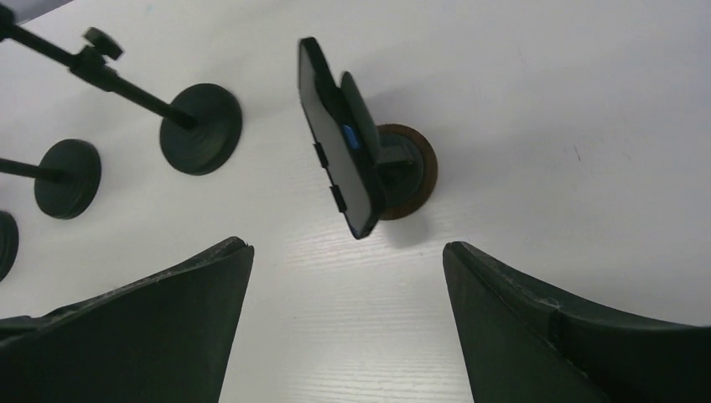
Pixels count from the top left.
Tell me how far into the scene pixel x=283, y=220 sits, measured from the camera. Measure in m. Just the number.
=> 0.381
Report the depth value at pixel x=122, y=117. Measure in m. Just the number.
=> 0.489
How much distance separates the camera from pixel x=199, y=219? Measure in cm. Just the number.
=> 41.8
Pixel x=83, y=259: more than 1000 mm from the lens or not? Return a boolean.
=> false
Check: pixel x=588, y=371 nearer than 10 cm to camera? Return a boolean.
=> true
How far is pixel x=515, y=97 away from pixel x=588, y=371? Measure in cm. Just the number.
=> 30.9
